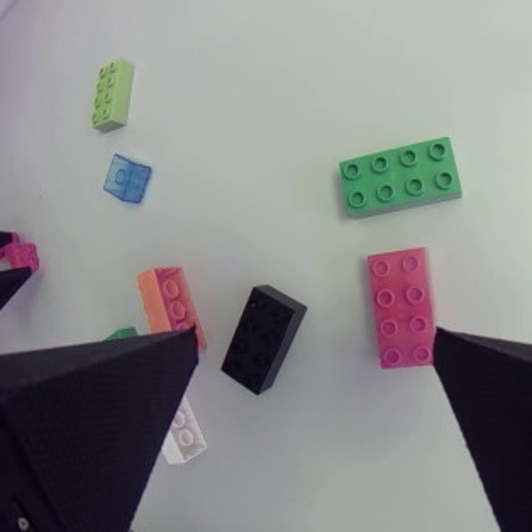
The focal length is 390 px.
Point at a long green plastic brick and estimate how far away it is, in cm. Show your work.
Pixel: (399, 175)
Edges: (341, 189), (455, 166)
Size in pixels = sqrt((455 - 341)^2 + (189 - 166)^2) = 116 px
Physical size ≈ 6.3 cm
Distance from the camera = focal length * physical size / size in pixels = 390 * 6.3 / 116 = 21.2 cm
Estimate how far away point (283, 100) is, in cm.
24.8
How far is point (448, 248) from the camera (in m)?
0.208
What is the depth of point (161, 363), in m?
0.086
